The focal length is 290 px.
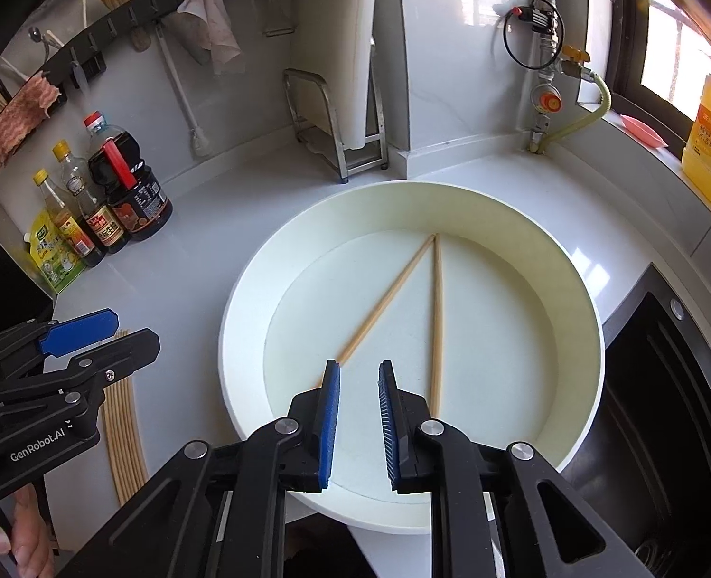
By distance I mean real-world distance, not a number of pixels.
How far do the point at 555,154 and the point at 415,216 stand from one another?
397 mm

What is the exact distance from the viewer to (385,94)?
0.347 m

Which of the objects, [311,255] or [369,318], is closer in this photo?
[369,318]

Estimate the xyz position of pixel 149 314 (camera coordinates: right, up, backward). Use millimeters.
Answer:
(-281, -30, -325)

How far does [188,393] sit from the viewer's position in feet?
0.836

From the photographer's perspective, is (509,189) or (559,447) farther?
(509,189)

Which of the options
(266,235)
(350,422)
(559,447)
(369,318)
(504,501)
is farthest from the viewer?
(266,235)

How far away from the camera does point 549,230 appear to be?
13.02 inches

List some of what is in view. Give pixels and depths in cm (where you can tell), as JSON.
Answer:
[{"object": "round cream basin", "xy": [243, 314], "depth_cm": 22.5}, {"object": "dark sink", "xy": [665, 409]}]

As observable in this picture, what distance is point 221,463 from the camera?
65mm

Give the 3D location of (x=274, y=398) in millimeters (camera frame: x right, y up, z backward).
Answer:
(-67, -89, -220)

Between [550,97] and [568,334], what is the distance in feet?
1.296

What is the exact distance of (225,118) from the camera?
1.469 ft

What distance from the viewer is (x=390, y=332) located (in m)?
0.244

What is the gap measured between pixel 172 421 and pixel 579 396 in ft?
1.206

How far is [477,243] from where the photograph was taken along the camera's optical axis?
289mm

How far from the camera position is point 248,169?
508 millimetres

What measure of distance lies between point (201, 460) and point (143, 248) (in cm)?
51.0
